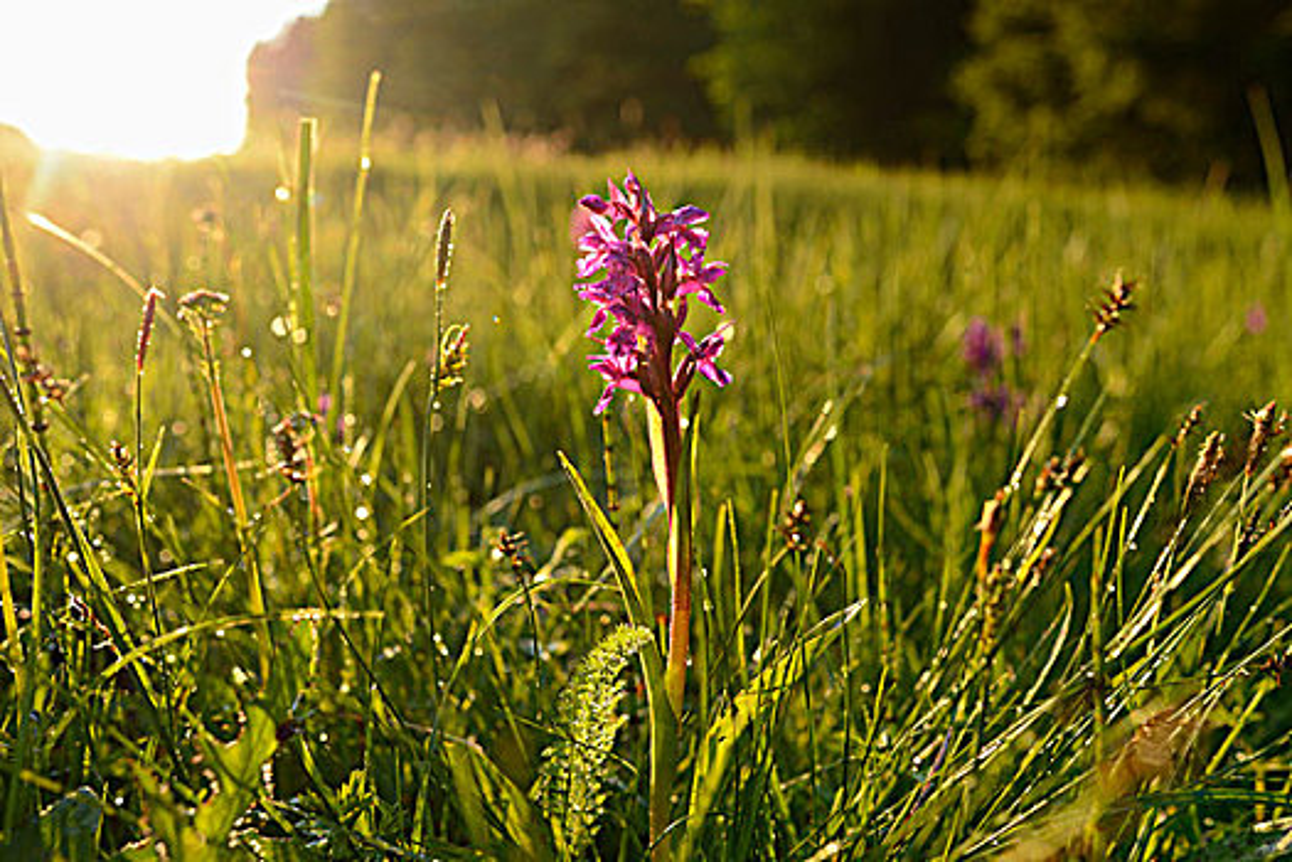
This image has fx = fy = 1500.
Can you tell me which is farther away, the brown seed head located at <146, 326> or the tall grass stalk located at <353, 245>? the tall grass stalk
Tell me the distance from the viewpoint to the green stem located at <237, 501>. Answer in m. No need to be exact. 0.44 m
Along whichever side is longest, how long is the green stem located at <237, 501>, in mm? 106 mm
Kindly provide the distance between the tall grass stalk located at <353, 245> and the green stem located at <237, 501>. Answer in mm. 100 mm
